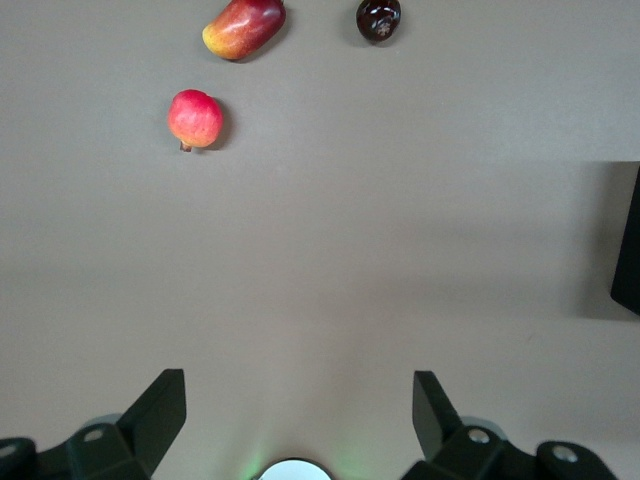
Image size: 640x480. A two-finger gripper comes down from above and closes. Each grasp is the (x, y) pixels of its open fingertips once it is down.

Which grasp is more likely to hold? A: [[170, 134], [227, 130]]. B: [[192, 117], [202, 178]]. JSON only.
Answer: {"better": "A", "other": "finger_hits_object"}

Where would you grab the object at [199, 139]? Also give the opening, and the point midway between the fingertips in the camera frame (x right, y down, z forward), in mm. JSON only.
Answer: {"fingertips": [[191, 87], [202, 150]], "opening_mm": 89, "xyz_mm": [-184, -182, 564]}

